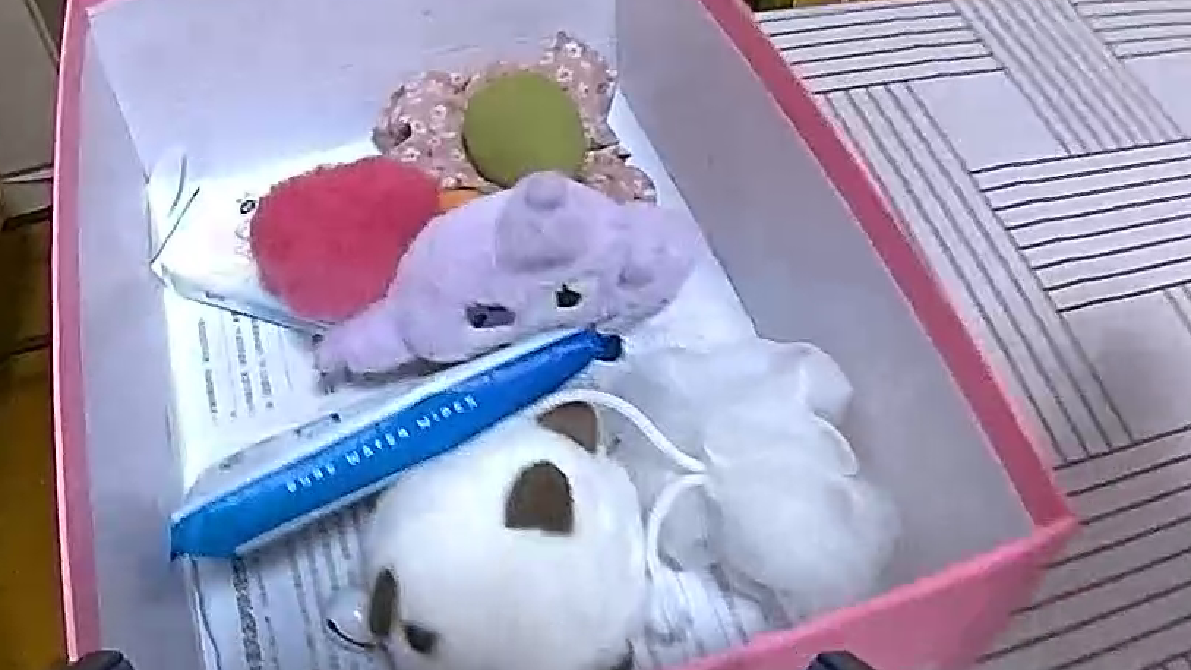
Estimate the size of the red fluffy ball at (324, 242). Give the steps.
True size ≈ 5.6 cm
Edge pixels: (283, 302), (386, 156)
Size in the image = √((386 − 283)² + (302 − 156)²) = 179 px
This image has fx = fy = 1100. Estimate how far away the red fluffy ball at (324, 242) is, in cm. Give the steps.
Distance = focal length × true size ÷ size in the image = 1100 × 5.6 ÷ 179 = 34.4 cm
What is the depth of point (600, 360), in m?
0.28
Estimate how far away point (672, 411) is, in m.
0.29
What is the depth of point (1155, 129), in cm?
41.1
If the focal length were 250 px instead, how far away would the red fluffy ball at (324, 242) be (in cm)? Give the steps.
Distance = focal length × true size ÷ size in the image = 250 × 5.6 ÷ 179 = 7.8 cm
